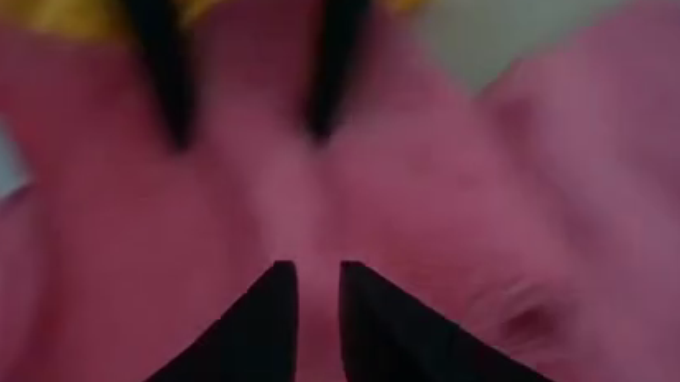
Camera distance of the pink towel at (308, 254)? Around 14.5 centimetres
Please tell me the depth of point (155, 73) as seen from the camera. Around 15.9 centimetres
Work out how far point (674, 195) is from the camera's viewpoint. Around 17.0 centimetres
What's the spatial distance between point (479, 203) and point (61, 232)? Around 12.0 centimetres
